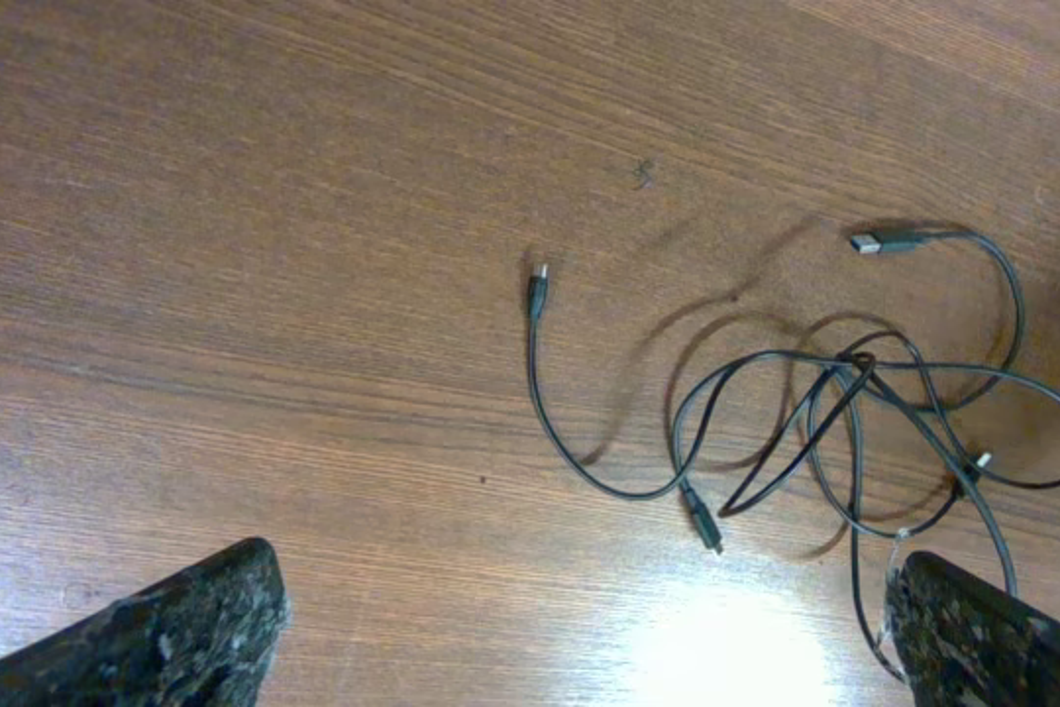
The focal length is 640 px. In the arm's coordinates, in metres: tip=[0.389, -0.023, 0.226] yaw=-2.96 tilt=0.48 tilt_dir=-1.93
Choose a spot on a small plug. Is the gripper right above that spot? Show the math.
Small plug: pixel (703, 519)
Going straight down, the gripper lands at: (479, 395)
Error right in the picture ≈ 0.125 m
Error up in the picture ≈ -0.073 m
Picture right, in the arm's axes = (cos(yaw), sin(yaw)) = (cos(-2.96), sin(-2.96)) = (-0.984, -0.181)
Picture up, in the arm's axes = (-sin(yaw), cos(yaw)) = (0.181, -0.984)
Move = error right · picture right + error up · picture up = 0.125 · (-0.984, -0.181) + (-0.073) · (0.181, -0.984) = (-0.136, 0.049) m
Target = tip + move = (0.389, -0.023) + (-0.136, 0.049) = (0.253, 0.026) m
Distance to move = √((-0.136)² + 0.049²) = 0.145 m
Lined up (within 0.02 m)? 0.145 ≥ 0.02, so no
